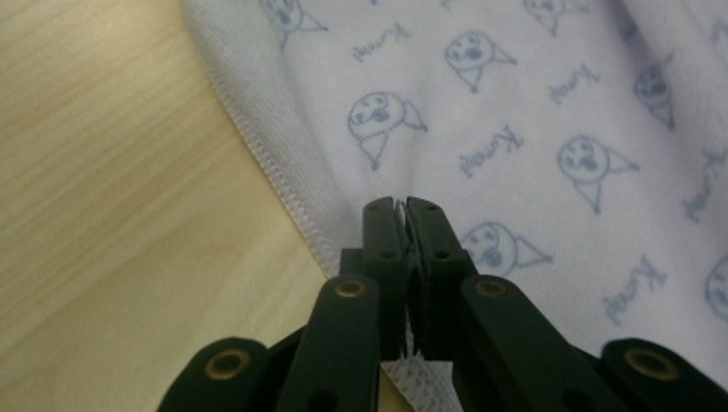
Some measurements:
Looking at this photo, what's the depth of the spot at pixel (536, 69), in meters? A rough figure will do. 0.16 m
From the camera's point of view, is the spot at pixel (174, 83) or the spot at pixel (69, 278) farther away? the spot at pixel (174, 83)
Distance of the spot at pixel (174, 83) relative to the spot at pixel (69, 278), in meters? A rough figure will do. 0.07 m
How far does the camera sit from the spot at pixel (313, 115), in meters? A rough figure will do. 0.12 m
